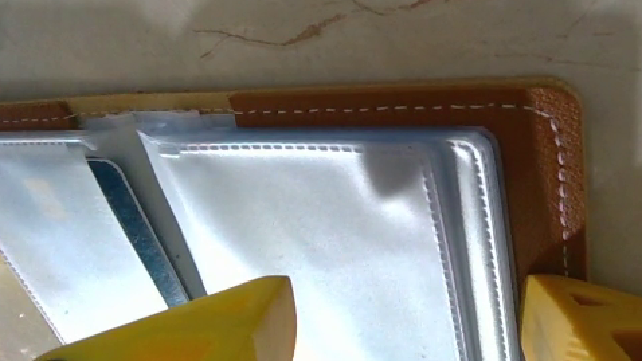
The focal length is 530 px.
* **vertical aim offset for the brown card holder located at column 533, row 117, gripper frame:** up: 3.7 centimetres
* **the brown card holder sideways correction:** right: 1.8 centimetres
